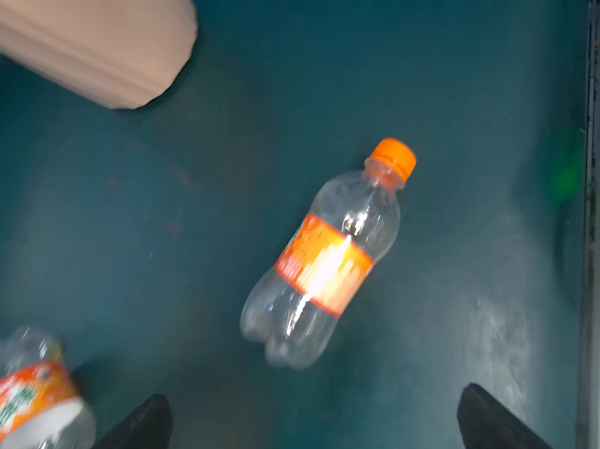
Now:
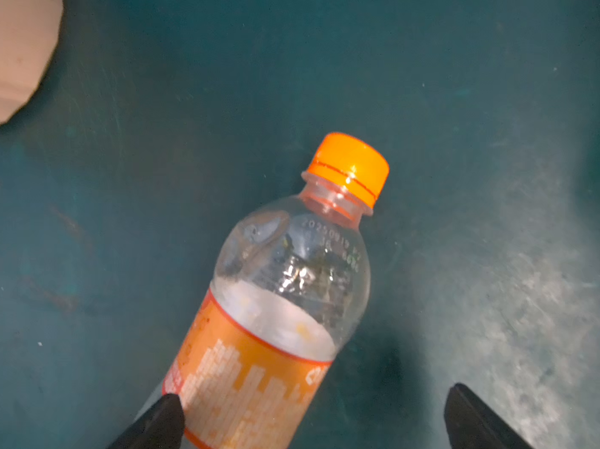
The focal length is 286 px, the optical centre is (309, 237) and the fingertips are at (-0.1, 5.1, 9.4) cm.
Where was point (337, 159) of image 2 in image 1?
[388, 152]
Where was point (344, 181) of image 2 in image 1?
[391, 165]
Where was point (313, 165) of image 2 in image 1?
[374, 155]
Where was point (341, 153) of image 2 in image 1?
[390, 149]
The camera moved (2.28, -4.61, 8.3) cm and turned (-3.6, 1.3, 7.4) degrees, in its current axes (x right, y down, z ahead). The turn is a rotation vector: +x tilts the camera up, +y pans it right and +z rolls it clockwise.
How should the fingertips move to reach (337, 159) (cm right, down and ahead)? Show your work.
Match in image 1: (388, 152)
Lens distortion: small, but non-square pixels can throw off triangulation
Depth by eye ≈ 11.1 cm
Right of the camera ≈ 1.1 cm
Down from the camera ≈ -2.8 cm
Offset = (right, down, depth) - fingertips = (1.1, -2.8, 11.1) - (-0.1, 5.1, 9.4) = (1.2, -7.9, 1.7) cm
Between the fingers? no
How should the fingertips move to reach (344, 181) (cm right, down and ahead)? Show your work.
Match in image 1: (391, 165)
Lens distortion: small, but non-square pixels can throw off triangulation
Depth by eye ≈ 10.9 cm
Right of the camera = (x - centre x) × depth / focal length = (344 - 309) × 10.9 / 286 = 1.3 cm
Down from the camera = (y - centre y) × depth / focal length = (181 - 237) × 10.9 / 286 = -2.1 cm
Offset = (right, down, depth) - fingertips = (1.3, -2.1, 10.9) - (-0.1, 5.1, 9.4) = (1.4, -7.2, 1.5) cm
Between the fingers? no
